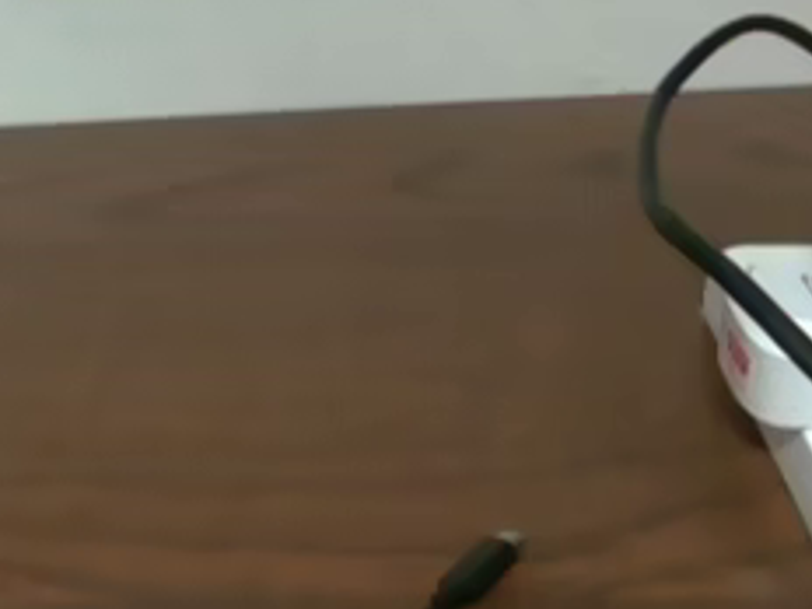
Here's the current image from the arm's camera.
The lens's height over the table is 24 cm.
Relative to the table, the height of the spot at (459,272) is 0 cm.
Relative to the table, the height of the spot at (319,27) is 4 cm.
